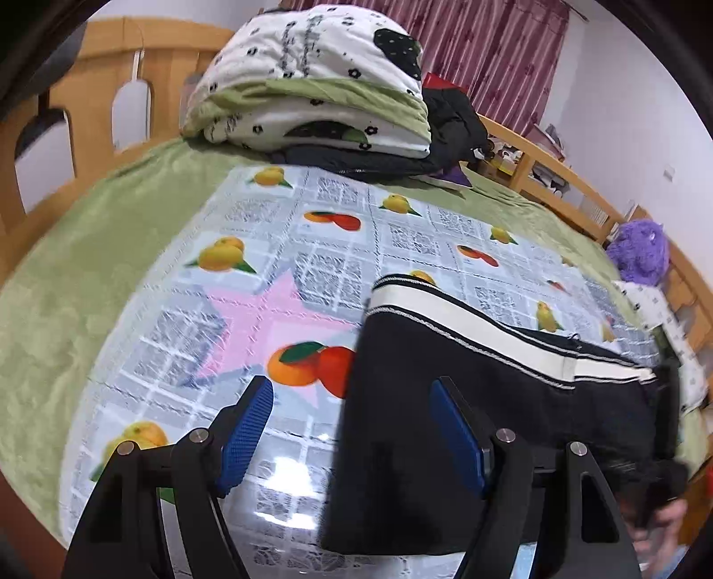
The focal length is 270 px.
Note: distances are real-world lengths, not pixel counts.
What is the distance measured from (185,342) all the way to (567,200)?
96.27 inches

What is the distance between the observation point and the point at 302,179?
0.461 meters

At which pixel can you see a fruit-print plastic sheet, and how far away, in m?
[276,250], 0.316 m

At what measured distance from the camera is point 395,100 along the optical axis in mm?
454

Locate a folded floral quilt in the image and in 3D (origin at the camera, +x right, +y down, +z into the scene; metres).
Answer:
(321,85), at (-0.061, -0.453, 0.413)

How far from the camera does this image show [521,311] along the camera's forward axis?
36.2 cm

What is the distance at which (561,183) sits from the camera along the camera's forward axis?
5.079 feet

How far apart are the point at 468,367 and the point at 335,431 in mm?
122

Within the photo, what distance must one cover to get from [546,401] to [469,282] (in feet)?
0.671

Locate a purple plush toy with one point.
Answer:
(637,250)

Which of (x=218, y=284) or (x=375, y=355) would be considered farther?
(x=218, y=284)

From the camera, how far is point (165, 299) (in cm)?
22.6

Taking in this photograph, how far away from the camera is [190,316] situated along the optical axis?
22.3 centimetres

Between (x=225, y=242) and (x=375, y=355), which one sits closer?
(x=375, y=355)

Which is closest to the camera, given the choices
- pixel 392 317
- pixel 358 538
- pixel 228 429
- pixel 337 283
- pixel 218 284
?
pixel 228 429

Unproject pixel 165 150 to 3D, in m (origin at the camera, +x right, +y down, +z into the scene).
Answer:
(-0.448, -0.384, 0.463)

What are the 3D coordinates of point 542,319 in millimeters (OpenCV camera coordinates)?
(310, 14, 367)

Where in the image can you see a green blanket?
(71, 276)

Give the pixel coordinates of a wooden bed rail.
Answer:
(575,183)

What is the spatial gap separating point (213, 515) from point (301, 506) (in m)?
0.128

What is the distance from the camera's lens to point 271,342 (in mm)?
230

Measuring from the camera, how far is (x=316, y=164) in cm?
49.6
